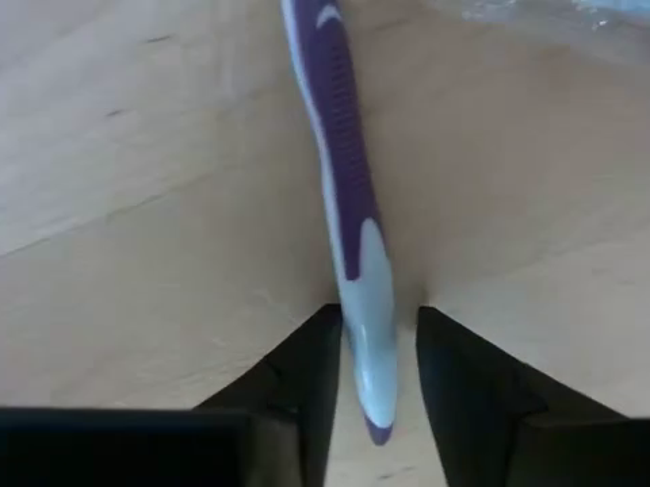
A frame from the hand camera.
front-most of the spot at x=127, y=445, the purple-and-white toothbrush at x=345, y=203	The spot at x=127, y=445
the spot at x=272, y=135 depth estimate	7.5 centimetres
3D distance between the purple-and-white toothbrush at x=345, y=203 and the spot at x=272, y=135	1.8 centimetres
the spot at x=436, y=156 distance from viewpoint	7.7 centimetres
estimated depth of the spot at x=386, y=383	10.0 centimetres
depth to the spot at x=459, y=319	9.4 centimetres
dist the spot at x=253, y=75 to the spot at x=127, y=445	5.6 centimetres
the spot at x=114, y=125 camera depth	7.4 centimetres
